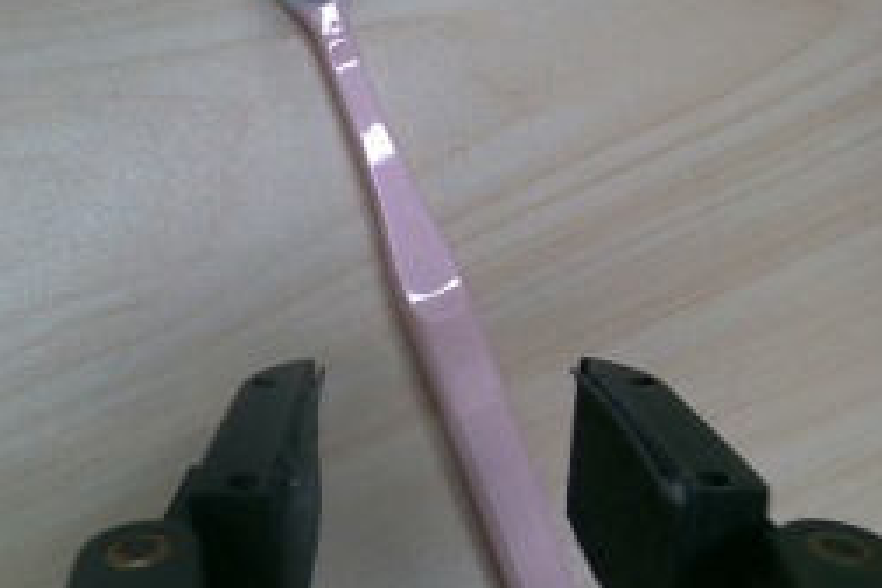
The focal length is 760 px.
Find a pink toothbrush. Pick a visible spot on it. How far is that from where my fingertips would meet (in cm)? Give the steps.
Where the fingertips would meet: pixel (444, 418), depth: about 11.2 cm
Pink toothbrush: pixel (456, 351), depth: about 14.4 cm
Ahead = object depth - fingertip depth = 14.4 - 11.2 = 3.2 cm
Right of the fingertips: about 0.5 cm
Down from the fingertips: about -1.1 cm
Total distance = sqrt(ahead^2 + right^2 + down^2) = sqrt(3.2^2 + 0.5^2 + (-1.1)^2) = 3.4 cm
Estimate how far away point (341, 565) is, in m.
0.14
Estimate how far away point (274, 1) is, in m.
0.13
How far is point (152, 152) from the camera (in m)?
0.13
